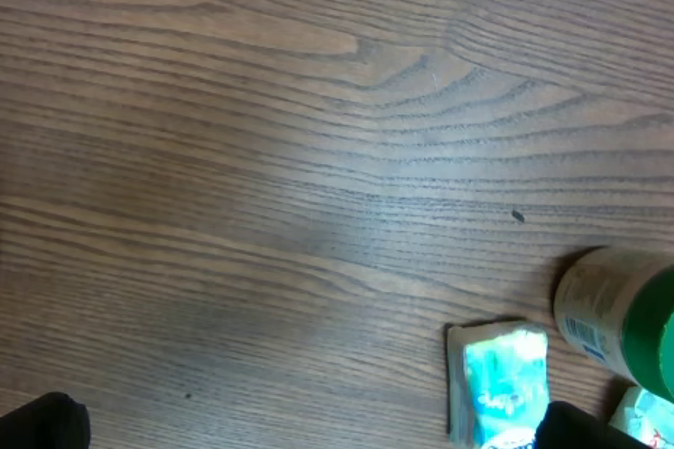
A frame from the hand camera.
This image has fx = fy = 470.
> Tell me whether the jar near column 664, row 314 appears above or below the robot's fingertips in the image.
In the image, the jar near column 664, row 314 is above the robot's fingertips.
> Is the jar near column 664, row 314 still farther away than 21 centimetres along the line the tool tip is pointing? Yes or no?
no
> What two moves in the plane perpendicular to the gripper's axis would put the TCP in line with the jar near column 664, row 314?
It's 15.2 centimetres right and 3.8 centimetres down in the gripper's frame.
